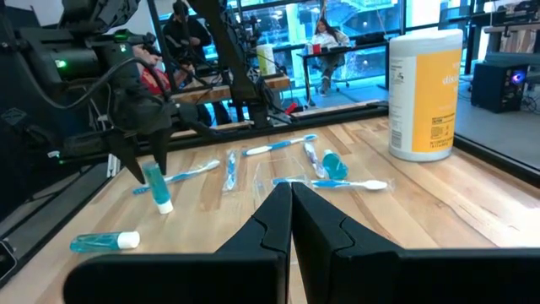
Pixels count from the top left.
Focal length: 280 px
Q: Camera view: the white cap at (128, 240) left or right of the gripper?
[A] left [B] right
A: [A] left
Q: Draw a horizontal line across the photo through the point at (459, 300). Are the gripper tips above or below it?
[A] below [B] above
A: [B] above
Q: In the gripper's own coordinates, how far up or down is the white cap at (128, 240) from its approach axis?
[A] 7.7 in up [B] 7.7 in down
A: [B] 7.7 in down
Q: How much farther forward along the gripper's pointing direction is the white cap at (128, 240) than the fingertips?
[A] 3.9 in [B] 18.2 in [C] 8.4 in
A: [C] 8.4 in
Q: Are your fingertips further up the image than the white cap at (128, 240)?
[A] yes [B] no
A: [A] yes
